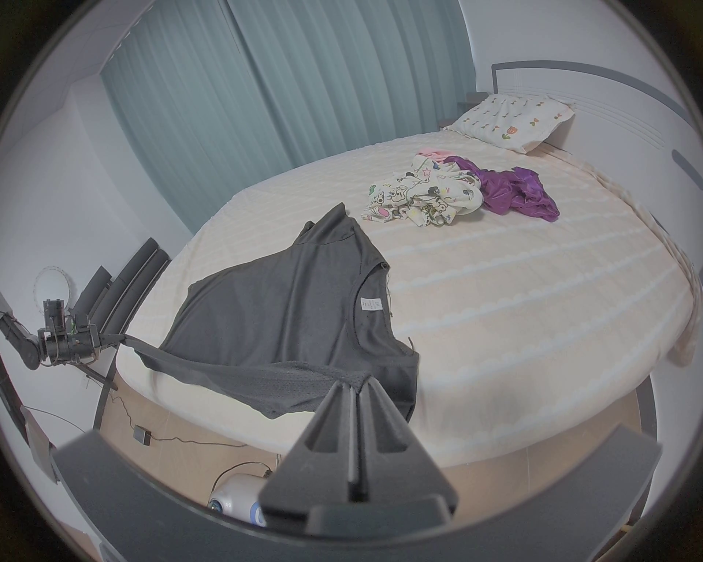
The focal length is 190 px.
1. how much further is the surface at (x=385, y=147) than the surface at (x=220, y=407) from the cam
About 0.707 m.
2. Find which of the surface at (x=275, y=305) and the surface at (x=467, y=431) lies farther from the camera.
The surface at (x=275, y=305) is more distant.
3. Next, the distance between the surface at (x=220, y=407) and the surface at (x=275, y=305).
I'd say 0.206 m.
4. I'd like the distance from the camera to the surface at (x=314, y=302).
It's 0.326 m away.
